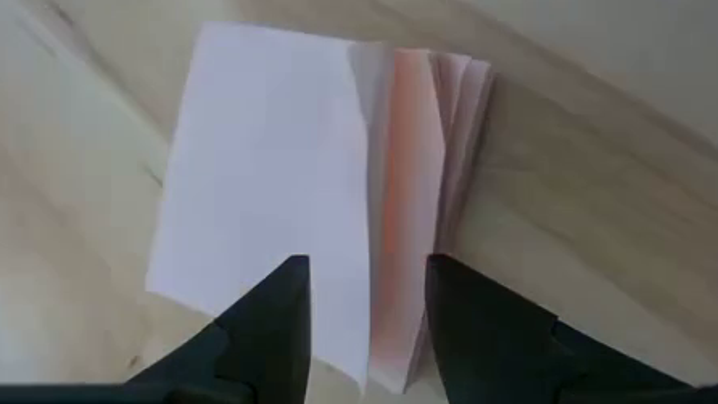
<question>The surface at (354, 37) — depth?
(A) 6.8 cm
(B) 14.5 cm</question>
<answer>(B) 14.5 cm</answer>
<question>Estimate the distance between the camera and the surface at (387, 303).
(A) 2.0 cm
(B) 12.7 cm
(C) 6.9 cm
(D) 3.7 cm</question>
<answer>(B) 12.7 cm</answer>
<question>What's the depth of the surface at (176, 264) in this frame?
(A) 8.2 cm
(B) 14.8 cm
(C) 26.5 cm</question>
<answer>(B) 14.8 cm</answer>
